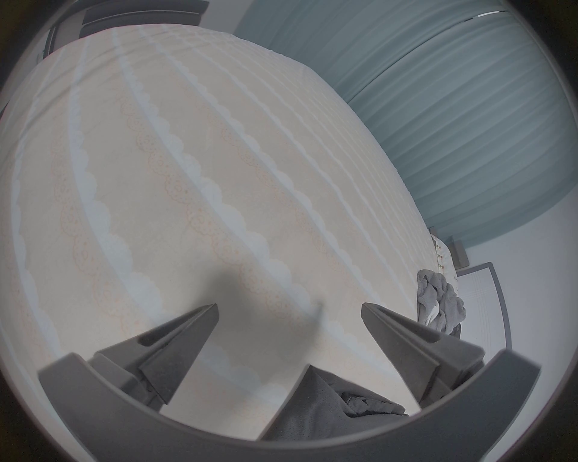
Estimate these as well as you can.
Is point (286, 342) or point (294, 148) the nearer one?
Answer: point (286, 342)
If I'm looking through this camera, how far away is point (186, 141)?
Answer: about 11.2 cm
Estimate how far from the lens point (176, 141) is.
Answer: about 10.6 cm
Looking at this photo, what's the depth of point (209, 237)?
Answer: about 10.1 cm
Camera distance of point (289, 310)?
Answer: about 11.7 cm
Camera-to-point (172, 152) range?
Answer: about 10.2 cm
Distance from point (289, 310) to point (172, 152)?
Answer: about 16.0 cm
